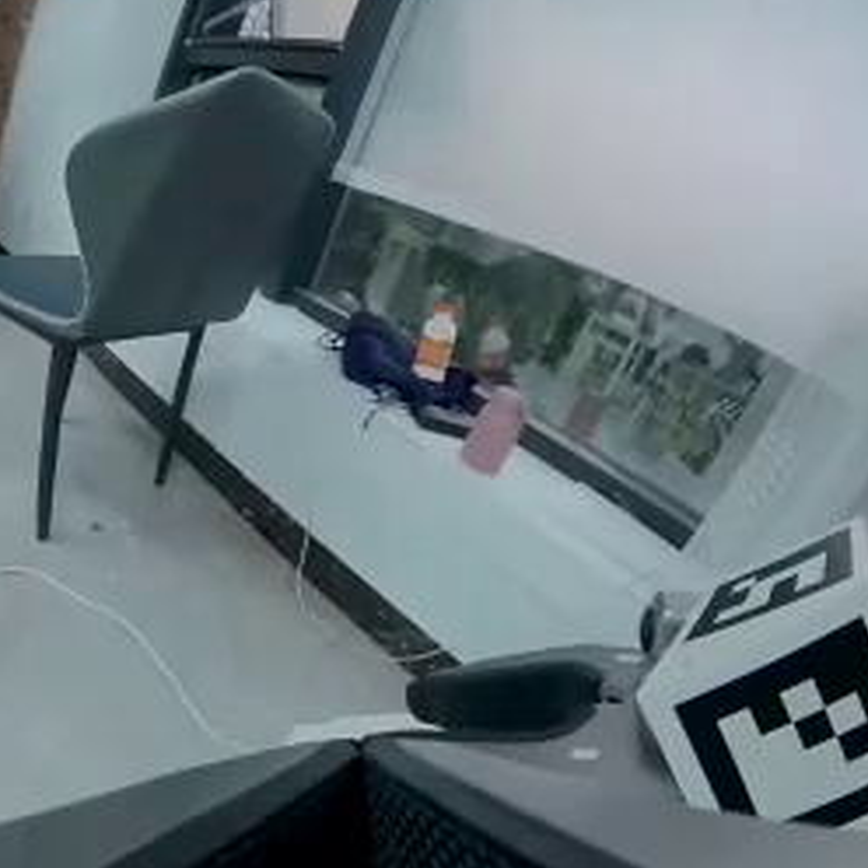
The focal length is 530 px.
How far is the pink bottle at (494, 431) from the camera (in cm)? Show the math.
Real size ≈ 14.4 cm
Edges: (473, 468), (518, 393)
Size in the image = sqrt((518 - 473)^2 + (468 - 393)^2) = 87 px
Distance from the camera = focal length * real size / size in the image = 530 * 14.4 / 87 = 87.7 cm
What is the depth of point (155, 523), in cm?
104.8
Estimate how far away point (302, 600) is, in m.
1.011
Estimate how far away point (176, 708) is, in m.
0.708
